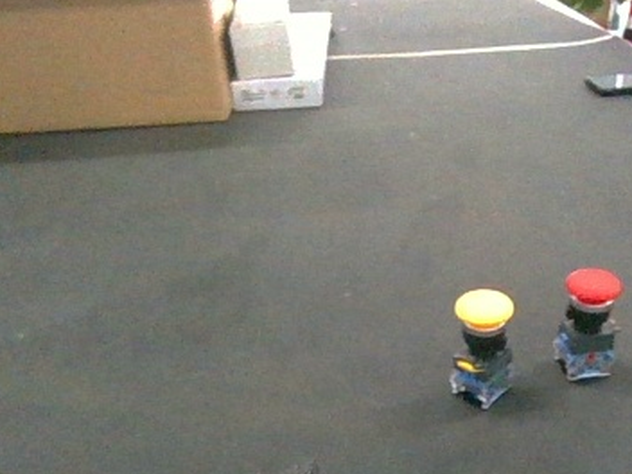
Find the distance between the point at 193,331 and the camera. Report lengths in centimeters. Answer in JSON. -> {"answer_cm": 63.5}
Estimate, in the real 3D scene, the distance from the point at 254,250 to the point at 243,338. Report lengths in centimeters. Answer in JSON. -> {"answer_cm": 16.2}
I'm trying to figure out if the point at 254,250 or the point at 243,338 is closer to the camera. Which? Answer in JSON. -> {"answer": "point at 243,338"}
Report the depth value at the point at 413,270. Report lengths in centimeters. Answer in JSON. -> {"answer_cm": 69.5}
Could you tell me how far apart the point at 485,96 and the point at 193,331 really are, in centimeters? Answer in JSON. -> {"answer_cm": 73.8}
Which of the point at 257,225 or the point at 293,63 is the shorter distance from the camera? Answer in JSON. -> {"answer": "point at 257,225"}
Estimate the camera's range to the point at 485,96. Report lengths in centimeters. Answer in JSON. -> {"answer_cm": 118.8}
